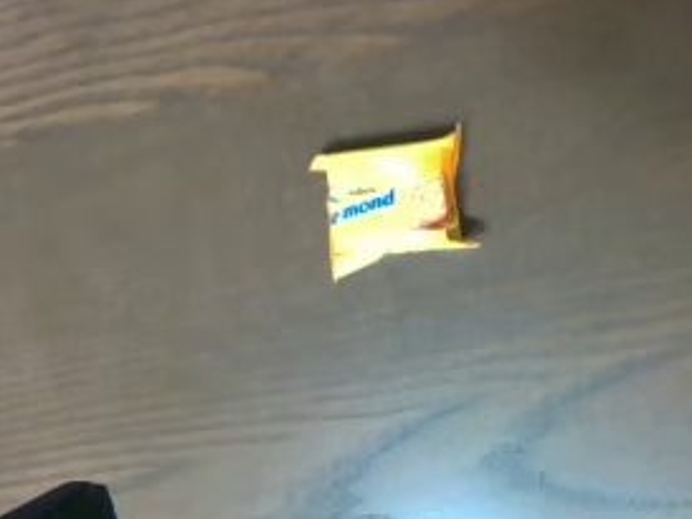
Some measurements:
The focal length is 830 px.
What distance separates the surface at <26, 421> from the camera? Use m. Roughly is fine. 0.46 metres
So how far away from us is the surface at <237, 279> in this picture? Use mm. 430 millimetres
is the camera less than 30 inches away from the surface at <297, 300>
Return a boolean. true
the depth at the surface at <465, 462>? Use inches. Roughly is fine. 16 inches
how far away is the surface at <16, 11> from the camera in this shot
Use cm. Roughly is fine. 47 centimetres
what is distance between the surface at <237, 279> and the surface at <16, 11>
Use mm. 191 millimetres
